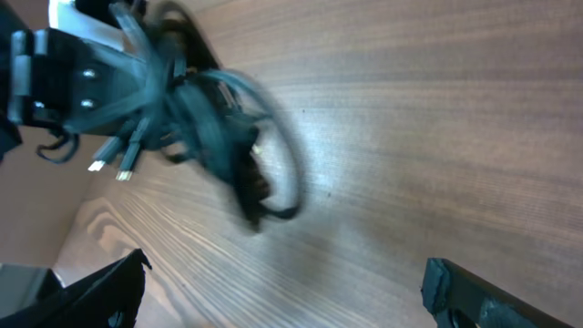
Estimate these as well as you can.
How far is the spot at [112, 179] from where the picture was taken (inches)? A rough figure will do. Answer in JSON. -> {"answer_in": 30}
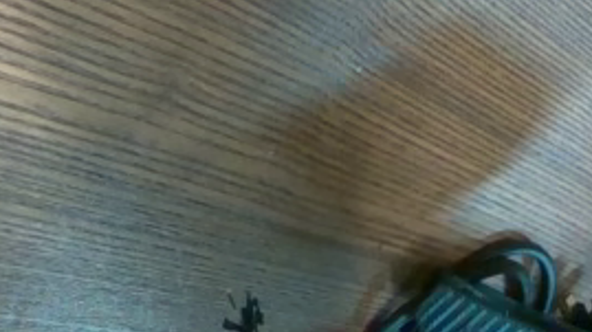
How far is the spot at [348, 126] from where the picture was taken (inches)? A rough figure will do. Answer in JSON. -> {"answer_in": 8}
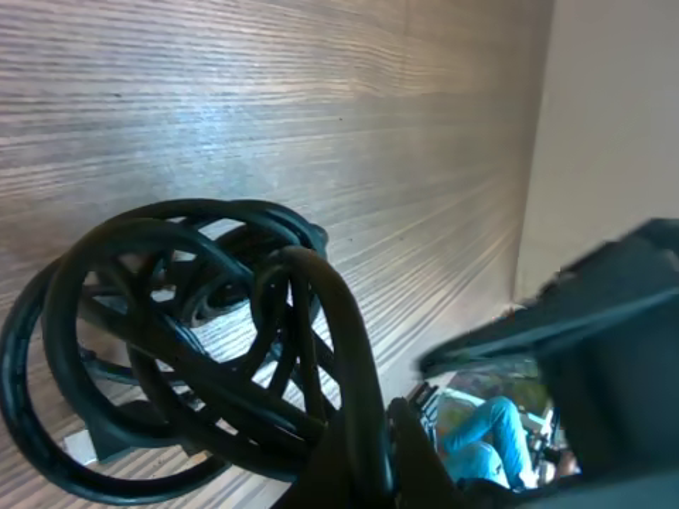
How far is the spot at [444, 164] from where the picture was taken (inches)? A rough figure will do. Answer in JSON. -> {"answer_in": 19}
